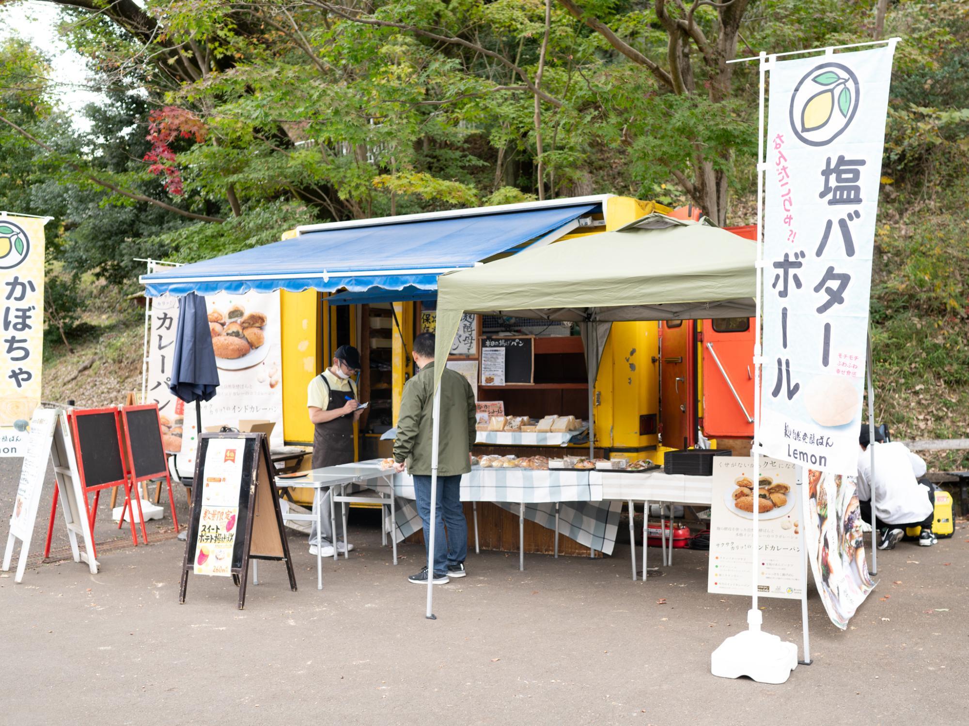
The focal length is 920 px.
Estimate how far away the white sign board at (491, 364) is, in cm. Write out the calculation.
Edge pixels: (493, 346), (492, 385)
True size: about 36.4 cm
Size in pixels = sqrt((493 - 492)^2 + (385 - 346)^2) = 39 px
Distance from the camera = focal length * true size / size in pixels = 920 * 36.4 / 39 = 858.7 cm
